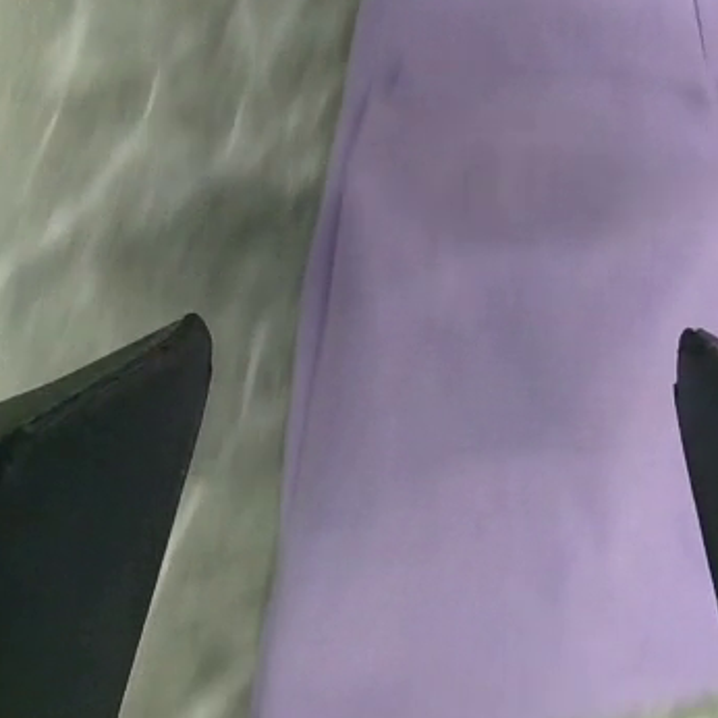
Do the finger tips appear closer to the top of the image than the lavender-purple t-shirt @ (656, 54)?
No.
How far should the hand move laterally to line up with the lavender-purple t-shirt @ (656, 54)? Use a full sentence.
Compared with the fingertips, the lavender-purple t-shirt @ (656, 54) sits off to the side by 5.9cm right.
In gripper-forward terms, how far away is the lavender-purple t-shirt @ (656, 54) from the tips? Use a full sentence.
The axial distance from the jaws to the lavender-purple t-shirt @ (656, 54) is 11.7cm.
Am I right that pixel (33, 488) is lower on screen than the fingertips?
Yes.
